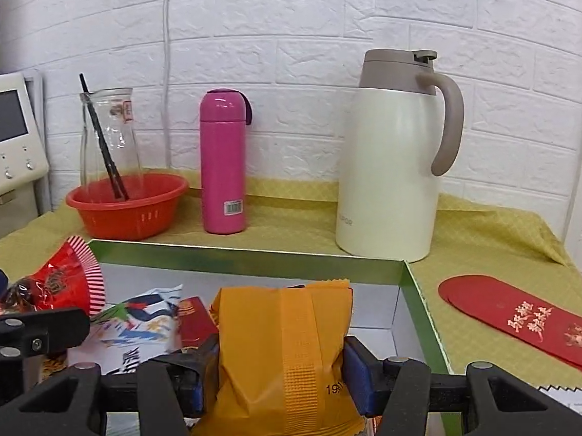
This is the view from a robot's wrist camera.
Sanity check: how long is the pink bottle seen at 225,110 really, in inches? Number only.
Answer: 8
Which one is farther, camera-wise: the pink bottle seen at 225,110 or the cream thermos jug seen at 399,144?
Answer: pink bottle
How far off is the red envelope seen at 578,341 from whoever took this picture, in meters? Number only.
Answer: 0.29
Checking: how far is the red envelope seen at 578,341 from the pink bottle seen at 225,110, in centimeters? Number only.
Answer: 50
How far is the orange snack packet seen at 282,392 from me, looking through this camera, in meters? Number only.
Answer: 0.11
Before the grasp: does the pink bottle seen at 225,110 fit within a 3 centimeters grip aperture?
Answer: No.
